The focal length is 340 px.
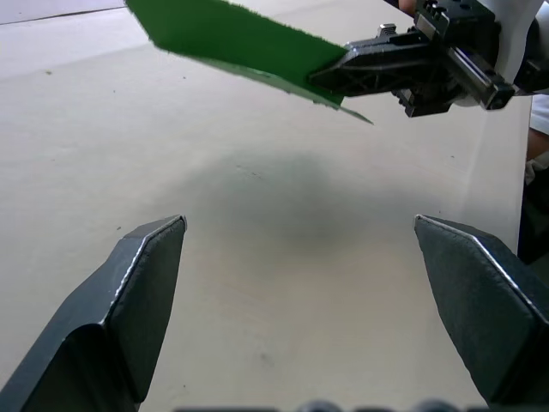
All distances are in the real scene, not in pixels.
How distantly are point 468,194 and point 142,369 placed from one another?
0.308 metres

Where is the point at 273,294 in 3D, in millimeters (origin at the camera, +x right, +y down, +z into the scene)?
(-1, 47, 178)

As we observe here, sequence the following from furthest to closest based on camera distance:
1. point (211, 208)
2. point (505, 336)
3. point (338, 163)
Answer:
point (338, 163), point (211, 208), point (505, 336)

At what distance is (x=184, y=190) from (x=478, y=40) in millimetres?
185

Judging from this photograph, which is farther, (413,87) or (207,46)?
(413,87)

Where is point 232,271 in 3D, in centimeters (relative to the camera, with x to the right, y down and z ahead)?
(-2.2, 3.5, 17.8)

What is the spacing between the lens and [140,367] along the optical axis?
0.224ft

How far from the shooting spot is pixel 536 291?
63 millimetres

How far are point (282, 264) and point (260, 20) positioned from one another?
12.8 centimetres

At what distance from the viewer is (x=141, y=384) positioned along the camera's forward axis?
0.069 m

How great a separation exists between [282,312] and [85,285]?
0.124 meters

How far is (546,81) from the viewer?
0.640ft

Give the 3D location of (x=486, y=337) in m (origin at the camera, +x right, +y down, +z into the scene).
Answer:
(0.044, 0.028, 0.069)

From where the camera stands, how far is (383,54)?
185mm

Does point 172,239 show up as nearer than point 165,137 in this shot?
Yes

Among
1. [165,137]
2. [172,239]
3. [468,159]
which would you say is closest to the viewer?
[172,239]

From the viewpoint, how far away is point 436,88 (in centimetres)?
20.6

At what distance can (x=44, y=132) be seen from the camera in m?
0.200

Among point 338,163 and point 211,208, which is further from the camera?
point 338,163

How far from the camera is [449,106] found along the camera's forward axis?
0.220 m

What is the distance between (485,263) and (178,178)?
0.173 meters

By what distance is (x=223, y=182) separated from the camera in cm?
21.6

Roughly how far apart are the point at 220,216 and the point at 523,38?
0.637 ft
